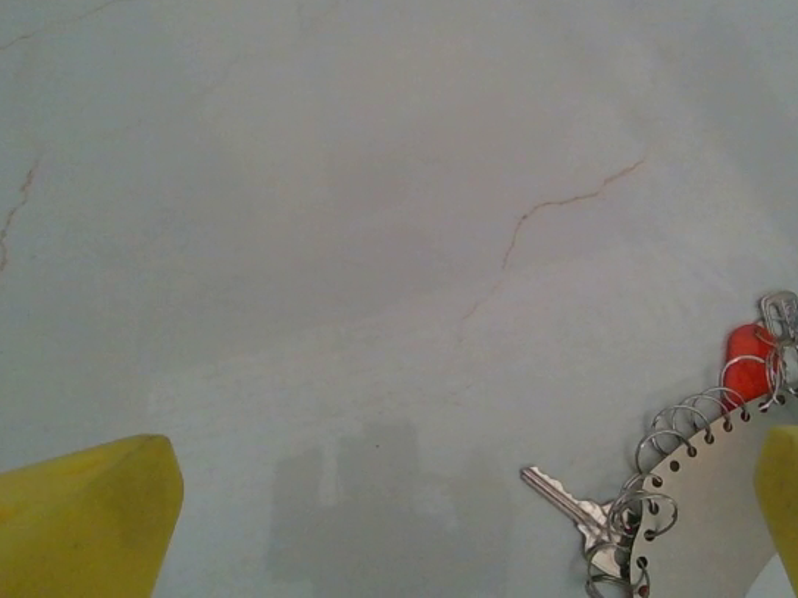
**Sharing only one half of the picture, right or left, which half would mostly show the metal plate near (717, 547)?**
right

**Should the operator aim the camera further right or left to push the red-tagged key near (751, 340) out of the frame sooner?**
left

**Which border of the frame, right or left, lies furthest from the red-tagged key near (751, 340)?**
left

